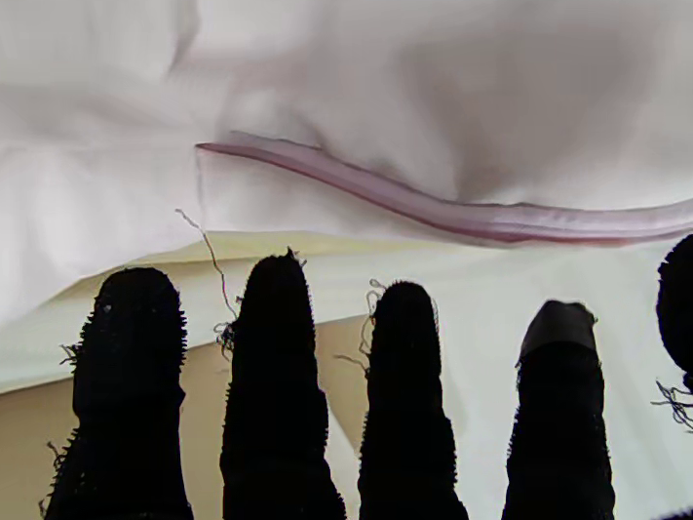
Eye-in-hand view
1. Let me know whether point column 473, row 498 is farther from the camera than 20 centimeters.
Yes
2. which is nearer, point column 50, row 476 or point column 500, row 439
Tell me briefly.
Going with point column 50, row 476.
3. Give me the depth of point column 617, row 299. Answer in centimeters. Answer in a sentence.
I'd estimate 63.4 centimeters.
